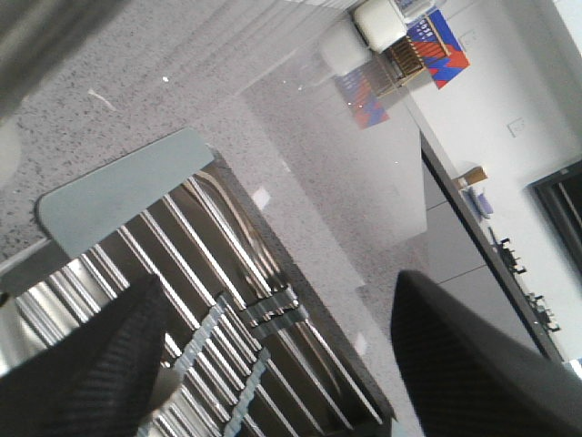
[request] need distance the spot at pixel <461, 155> to the speckled table @ <318, 174>
Give it in millimetres. A rough figure will do.
[reply] 1716
[request] Depth difference? the speckled table @ <318, 174> vs. the spot at pixel <267, 238>. Give it in millimetres. A rough figure will do.
[reply] 190
[request] What depth would a depth sensor at the camera report for the drying rack @ <228, 274> (millimetres)? A rough figure will do.
[reply] 421
[request] Could you estimate how far the spot at pixel <223, 66> is from the camera (millimetres)? A rough figure will do.
[reply] 563
[request] Which is closer to where the photo was taken from, the spot at pixel <60, 171> or the spot at pixel <302, 153>?
[reply] spot at pixel <60, 171>
[request] Which lies at a shorter distance from the camera: the spot at pixel <215, 308> or the spot at pixel <461, 155>?
[reply] spot at pixel <215, 308>
[request] How far does the camera sit from the spot at pixel <323, 351> (millimetres)? A rough figure will do.
[reply] 465
[request] How far is the drying rack @ <228, 274> away from the spot at pixel <215, 308> (millimetres)? A rough figure will do.
[reply] 34
